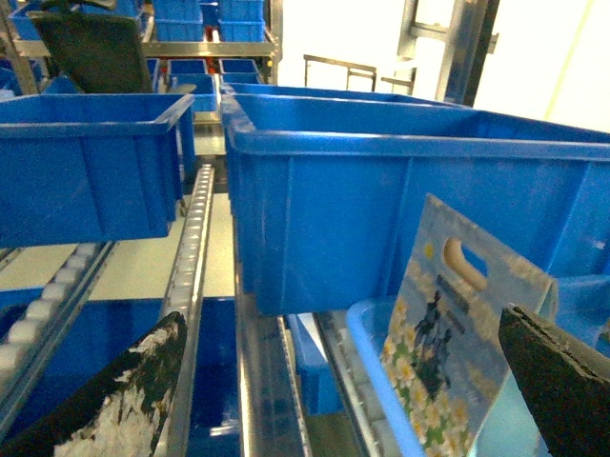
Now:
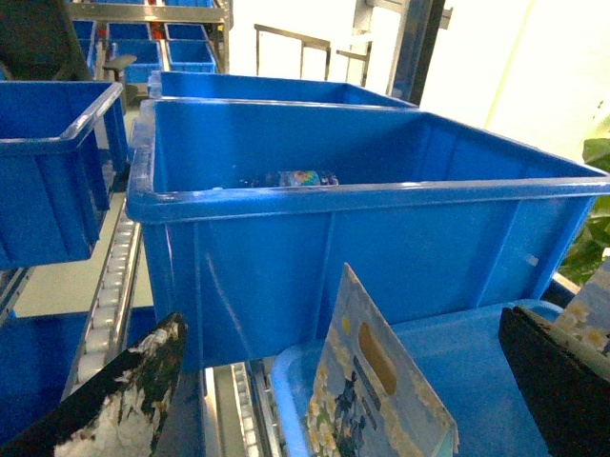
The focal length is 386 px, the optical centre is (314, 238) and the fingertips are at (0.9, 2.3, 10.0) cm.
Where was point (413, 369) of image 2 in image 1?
[507, 252]
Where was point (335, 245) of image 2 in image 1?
[411, 192]
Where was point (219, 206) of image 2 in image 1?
[313, 141]
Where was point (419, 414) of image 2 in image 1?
[515, 290]
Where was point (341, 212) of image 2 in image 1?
[418, 159]
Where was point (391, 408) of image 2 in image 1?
[482, 303]
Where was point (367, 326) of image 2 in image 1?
[453, 238]
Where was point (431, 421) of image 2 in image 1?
[529, 289]
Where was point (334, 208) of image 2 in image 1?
[412, 153]
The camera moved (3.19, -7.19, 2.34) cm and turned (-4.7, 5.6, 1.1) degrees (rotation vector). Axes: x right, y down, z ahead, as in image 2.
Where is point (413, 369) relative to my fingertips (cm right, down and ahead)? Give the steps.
In image 1: (507, 252)
Lens distortion: small
Corrected for the turn = (507, 252) rotated by (4.7, -5.6, -1.1) degrees = (462, 217)
Disparity in y = 217 - 369 = -152 px
Pixels from centre = 217 - 238 = -21 px
Depth = (focal length * move down - pixels from centre * move ahead) / disparity = (386 * (-7.19) - (-21) * 2.34) / (-152) = (-2775.34 - (-49.14)) / (-152) = -2726.2 / (-152) = 17.9 cm
Right of the camera = (x - centre x) * depth / focal length = (413 - 314) * 17.9 / 386 = 4.6 cm
Down from the camera = (y - centre y) * depth / focal length = (369 - 238) * 17.9 / 386 = 6.1 cm
Offset = (right, down, depth) - fingertips = (4.6, 6.1, 17.9) - (0.9, 2.3, 10.0) = (3.7, 3.8, 7.9) cm
Would closing now pinch that exact spot? no
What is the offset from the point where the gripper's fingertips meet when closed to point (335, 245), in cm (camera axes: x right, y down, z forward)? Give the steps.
In image 1: (411, 192)
Lens distortion: small
Corrected for the turn = (411, 192) rotated by (4.7, -5.6, -1.1) degrees = (372, 159)
Disparity in y = 159 - 245 = -86 px
Pixels from centre = 159 - 238 = -79 px
Depth = (focal length * move down - pixels from centre * move ahead) / disparity = (386 * (-7.19) - (-79) * 2.34) / (-86) = (-2775.34 - (-184.86)) / (-86) = -2590.48 / (-86) = 30.1 cm
Right of the camera = (x - centre x) * depth / focal length = (335 - 314) * 30.1 / 386 = 1.6 cm
Down from the camera = (y - centre y) * depth / focal length = (245 - 238) * 30.1 / 386 = 0.5 cm
Offset = (right, down, depth) - fingertips = (1.6, 0.5, 30.1) - (0.9, 2.3, 10.0) = (0.7, -1.8, 20.1) cm
Would closing now pinch that exact spot? no
